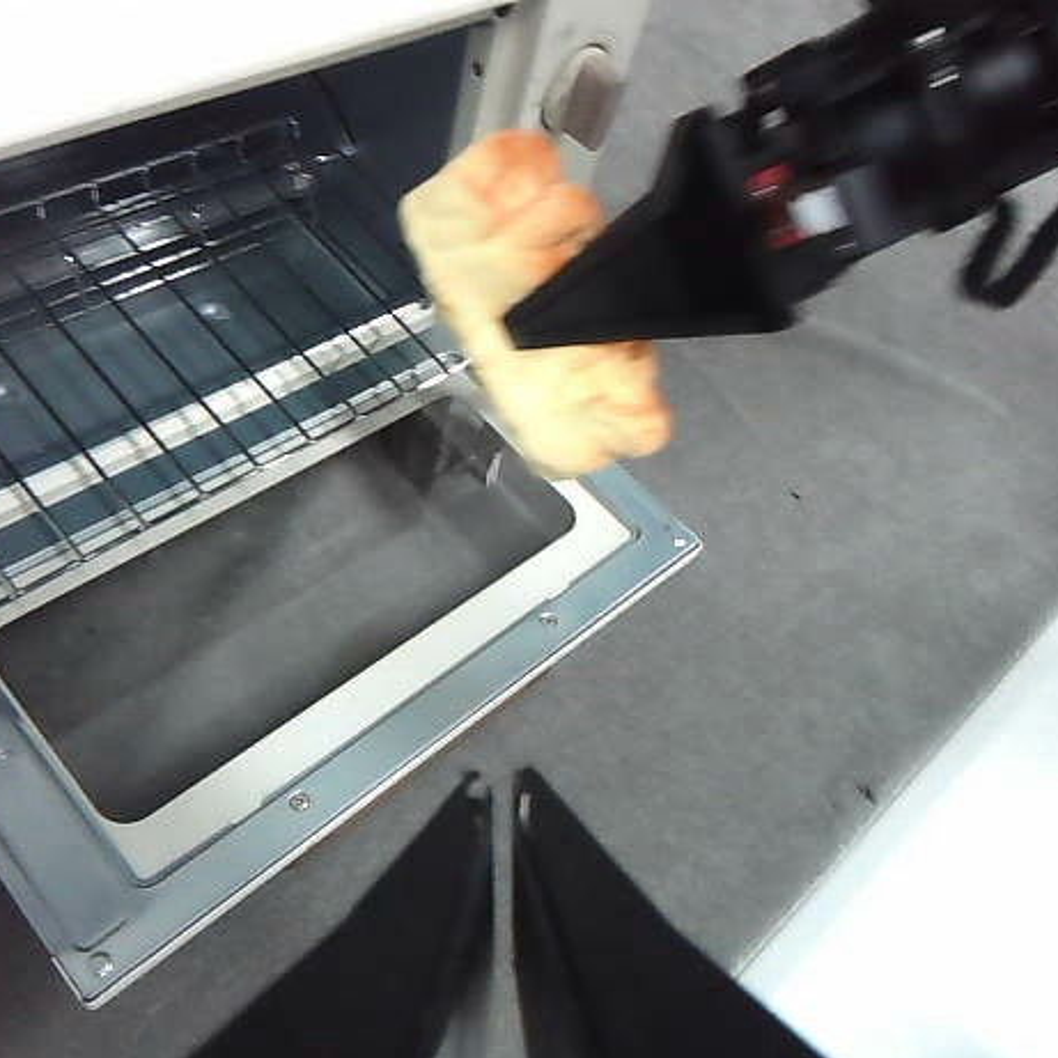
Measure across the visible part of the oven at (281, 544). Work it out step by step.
Physical span ≈ 23.3 cm
Endpoints: (131, 72), (364, 805)
Span in the image = √((364 - 131)² + (805 - 72)²) = 769 px
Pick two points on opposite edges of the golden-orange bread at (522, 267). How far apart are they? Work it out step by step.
Physical span ≈ 10.6 cm
Endpoints: (470, 146), (606, 462)
Span in the image = √((606 - 470)² + (462 - 146)²) = 344 px
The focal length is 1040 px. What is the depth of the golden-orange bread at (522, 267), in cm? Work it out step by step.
Depth = focal length × physical span / span in the image = 1040 × 10.6 / 344 = 32.0 cm
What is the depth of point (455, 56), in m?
0.403
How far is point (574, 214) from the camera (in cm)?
31.5
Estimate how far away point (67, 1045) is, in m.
0.333
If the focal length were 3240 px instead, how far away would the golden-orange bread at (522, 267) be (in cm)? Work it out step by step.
Depth = focal length × physical span / span in the image = 3240 × 10.6 / 344 = 99.8 cm
